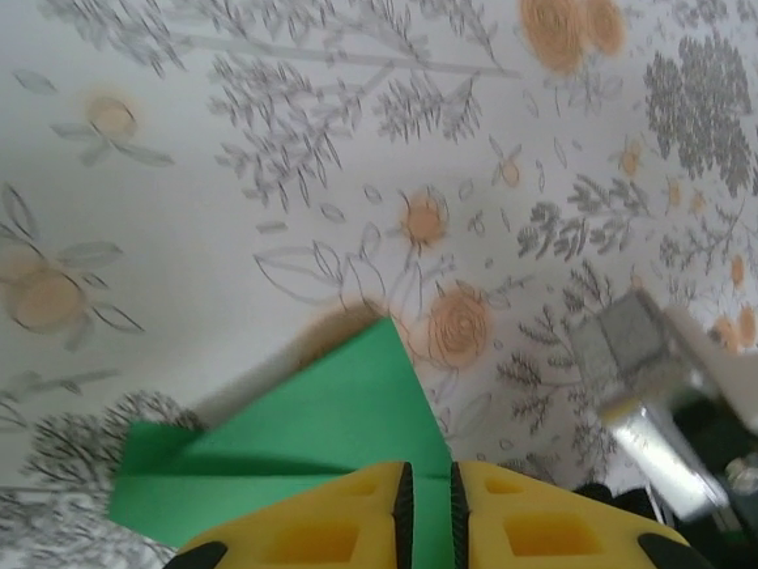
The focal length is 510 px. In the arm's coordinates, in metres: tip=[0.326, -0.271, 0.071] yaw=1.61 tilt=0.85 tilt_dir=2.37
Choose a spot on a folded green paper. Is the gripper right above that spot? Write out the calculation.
Folded green paper: pixel (315, 415)
Going straight down, the gripper lands at: (307, 443)
Gap right in the image ≈ 0.002 m
Gap up in the image ≈ 0.007 m
Image right, in the arm's axes = (cos(yaw), sin(yaw)) = (cos(1.61), sin(1.61)) = (-0.039, 0.999)
Image up, in the arm's axes = (-sin(yaw), cos(yaw)) = (-0.999, -0.039)
Move = gap right * image right + gap up * image up = 0.002 * (-0.039, 0.999) + 0.007 * (-0.999, -0.039) = (-0.007, 0.002) m
Goal = tip + move = (0.326, -0.271) + (-0.007, 0.002) = (0.319, -0.269) m
Length of the move = sqrt((-0.007)^2 + 0.002^2) = 0.007 m
Lined up (within 0.02 m)? 0.007 < 0.02, so yes
